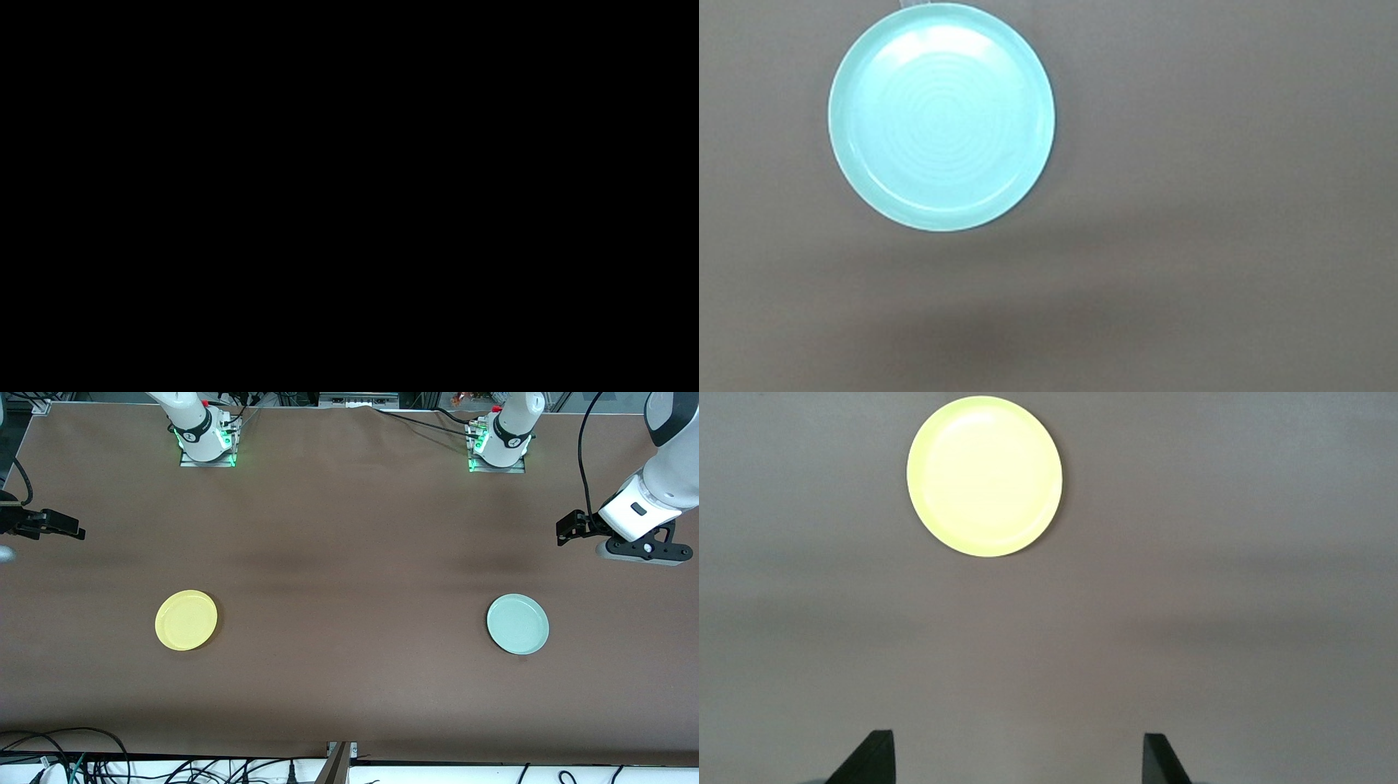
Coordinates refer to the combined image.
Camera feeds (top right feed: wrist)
Q: How much is the width of the green plate @ x=944, y=117? Tell me briefly.
A: Something like 7.4 inches.
Q: Estimate how far from the lens the green plate @ x=944, y=117 is. Tell me briefly.
A: About 20.9 inches.
